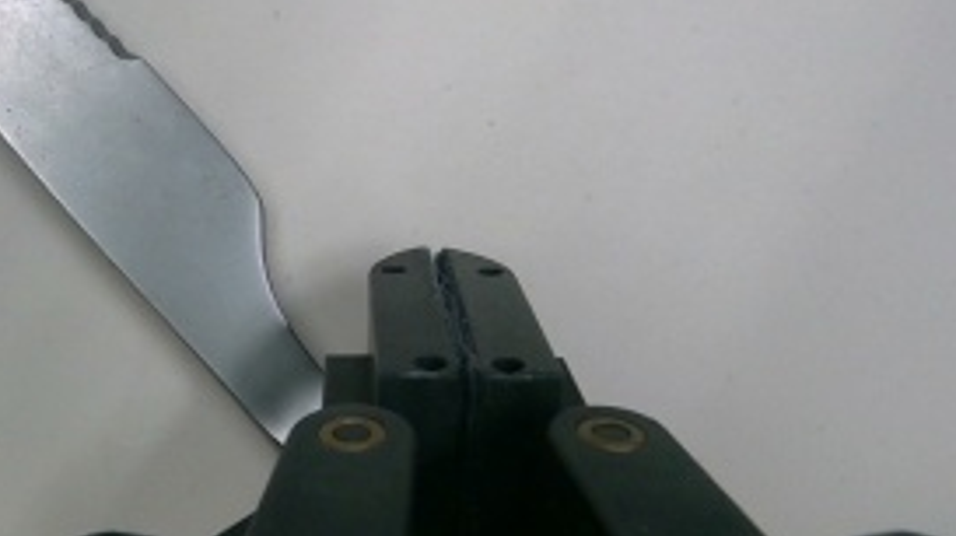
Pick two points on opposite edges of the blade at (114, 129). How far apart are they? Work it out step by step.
Real size ≈ 2.1 cm
Edges: (50, 187), (165, 84)
Size in pixels = √((165 - 50)² + (187 - 84)²) = 154 px
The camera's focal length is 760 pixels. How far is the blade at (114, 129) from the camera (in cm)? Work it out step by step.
Distance from the camera = focal length · real size / size in pixels = 760 · 2.1 / 154 = 10.4 cm
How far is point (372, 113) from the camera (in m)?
0.111
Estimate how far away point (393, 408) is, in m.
0.079
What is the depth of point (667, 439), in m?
0.074
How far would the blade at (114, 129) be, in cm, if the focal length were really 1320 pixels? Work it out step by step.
Distance from the camera = focal length · real size / size in pixels = 1320 · 2.1 / 154 = 18.0 cm
